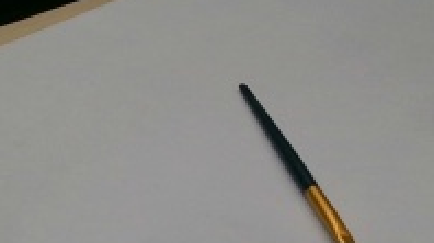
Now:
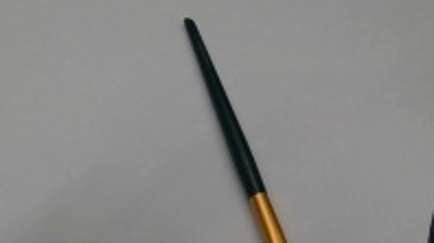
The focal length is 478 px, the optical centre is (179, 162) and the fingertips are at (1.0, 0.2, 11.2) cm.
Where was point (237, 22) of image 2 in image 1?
[283, 86]
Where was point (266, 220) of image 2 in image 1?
[320, 203]
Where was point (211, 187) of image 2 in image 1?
[271, 187]
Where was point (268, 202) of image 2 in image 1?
[321, 192]
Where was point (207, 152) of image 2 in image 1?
[265, 165]
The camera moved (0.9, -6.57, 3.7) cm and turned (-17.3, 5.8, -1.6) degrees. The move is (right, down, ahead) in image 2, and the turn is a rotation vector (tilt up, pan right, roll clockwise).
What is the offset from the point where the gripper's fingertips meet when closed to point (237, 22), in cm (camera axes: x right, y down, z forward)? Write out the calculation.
Match in image 1: (283, 86)
Lens distortion: small
With the camera's turn undone = (283, 86) rotated by (17.3, -5.8, 1.6) degrees = (245, -69)
Shift in y = -69 - 22 = -91 px
Pixels from centre = -69 - 162 = -231 px
Depth = (focal length × move down - pixels from centre × move ahead) / shift = (478 × (-6.57) - (-231) × 3.7) / (-91) = (-3140.46 - (-854.7)) / (-91) = -2285.76 / (-91) = 25.1 cm
Right of the camera = (x - centre x) × depth / focal length = (237 - 179) × 25.1 / 478 = 3.0 cm
Down from the camera = (y - centre y) × depth / focal length = (22 - 162) × 25.1 / 478 = -7.4 cm
Offset = (right, down, depth) - fingertips = (3.0, -7.4, 25.1) - (1.0, 0.2, 11.2) = (2.0, -7.6, 13.9) cm
Would closing now pinch that exact spot? no
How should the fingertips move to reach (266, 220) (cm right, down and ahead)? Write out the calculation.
Match in image 1: (320, 203)
Lens distortion: small
With the camera's turn undone = (320, 203) rotated by (17.3, -5.8, 1.6) degrees = (271, 61)
Shift in y = 61 - 220 = -159 px
Pixels from centre = 61 - 162 = -101 px
Depth = (focal length × move down - pixels from centre × move ahead) / shift = (478 × (-6.57) - (-101) × 3.7) / (-159) = (-3140.46 - (-373.7)) / (-159) = -2766.76 / (-159) = 17.4 cm
Right of the camera = (x - centre x) × depth / focal length = (266 - 179) × 17.4 / 478 = 3.2 cm
Down from the camera = (y - centre y) × depth / focal length = (220 - 162) × 17.4 / 478 = 2.1 cm
Offset = (right, down, depth) - fingertips = (3.2, 2.1, 17.4) - (1.0, 0.2, 11.2) = (2.2, 1.9, 6.2) cm
Would closing now pinch that exact spot? no
